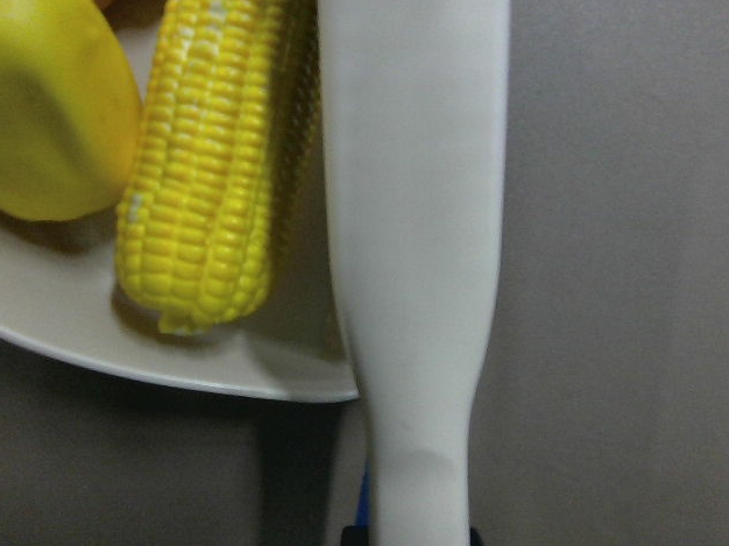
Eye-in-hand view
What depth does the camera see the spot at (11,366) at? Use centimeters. 20.3 cm.
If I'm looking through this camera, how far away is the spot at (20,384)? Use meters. Roughly 0.204 m from the viewpoint.
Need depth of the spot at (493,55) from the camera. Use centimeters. Somewhere near 11.0 cm.
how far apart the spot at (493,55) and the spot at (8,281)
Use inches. That's roughly 6.4 in.
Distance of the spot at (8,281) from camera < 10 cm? no
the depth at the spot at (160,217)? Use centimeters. Roughly 14.9 cm.
